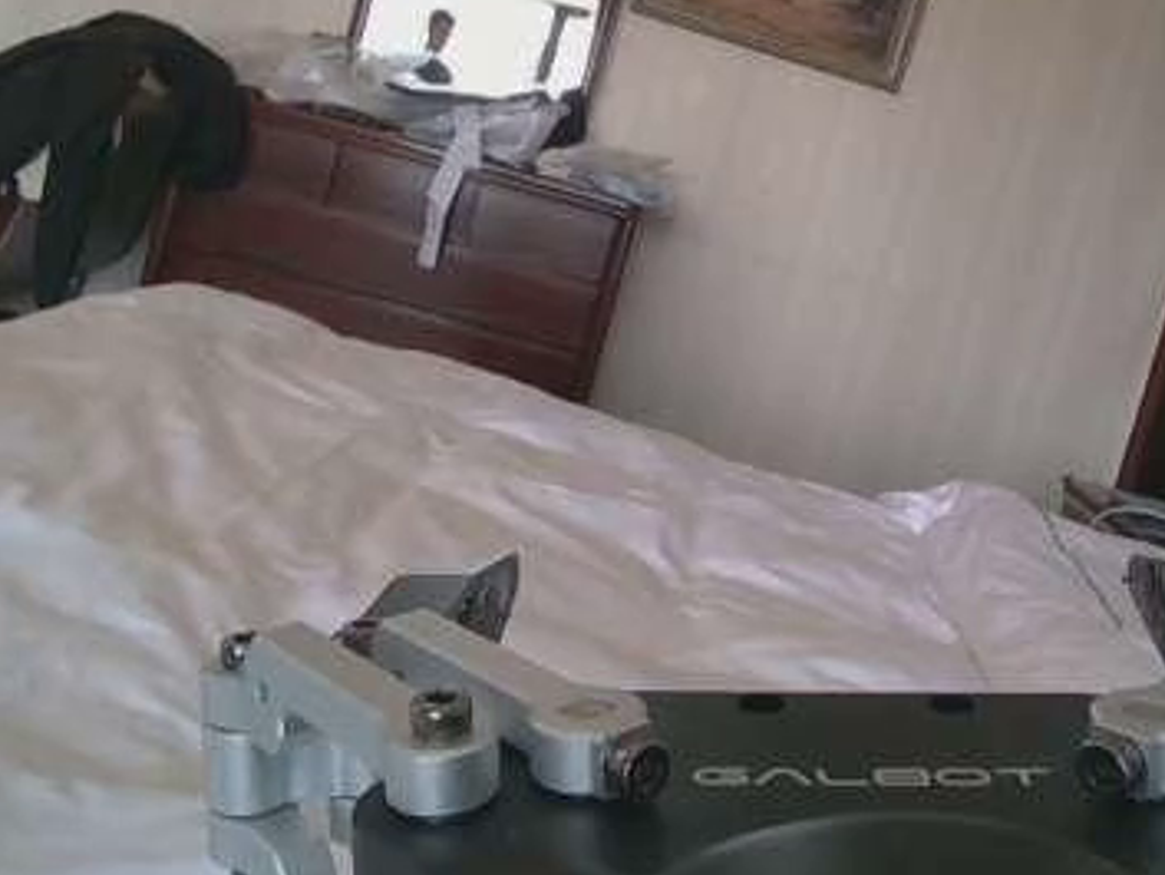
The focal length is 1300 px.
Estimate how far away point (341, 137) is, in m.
3.26
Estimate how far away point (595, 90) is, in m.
3.73
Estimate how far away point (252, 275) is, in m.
3.27
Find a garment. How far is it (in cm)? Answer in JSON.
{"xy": [130, 107], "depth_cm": 302.0}
